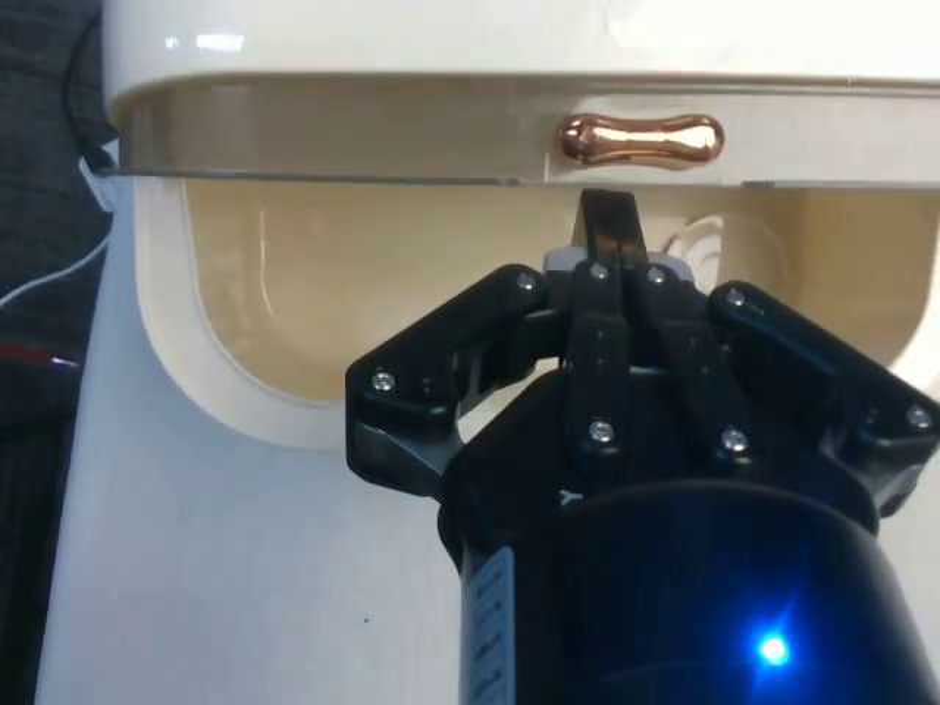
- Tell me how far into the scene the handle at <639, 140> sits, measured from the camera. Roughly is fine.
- roughly 24 cm
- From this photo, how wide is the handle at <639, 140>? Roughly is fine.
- roughly 1 cm
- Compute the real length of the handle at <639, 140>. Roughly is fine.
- roughly 5 cm
